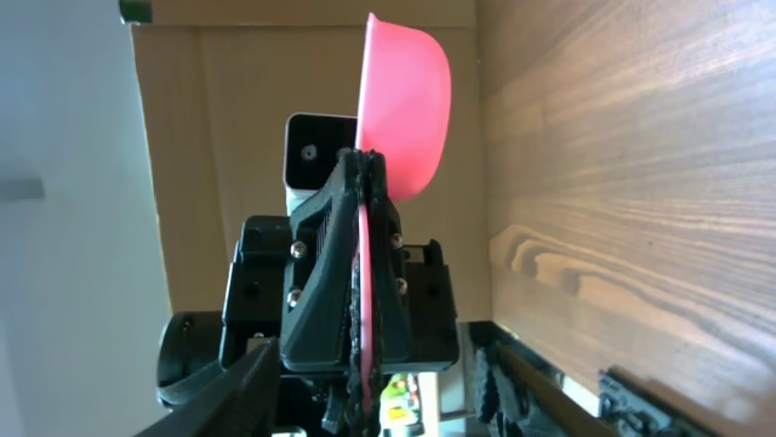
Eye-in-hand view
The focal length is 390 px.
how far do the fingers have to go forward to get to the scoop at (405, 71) ~3.0 in.
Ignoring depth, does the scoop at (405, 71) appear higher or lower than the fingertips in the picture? Higher.
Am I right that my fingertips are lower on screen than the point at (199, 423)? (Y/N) N.
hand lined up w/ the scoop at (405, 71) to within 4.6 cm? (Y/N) N.
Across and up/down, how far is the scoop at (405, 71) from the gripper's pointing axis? Right 0.3 in, up 2.4 in.
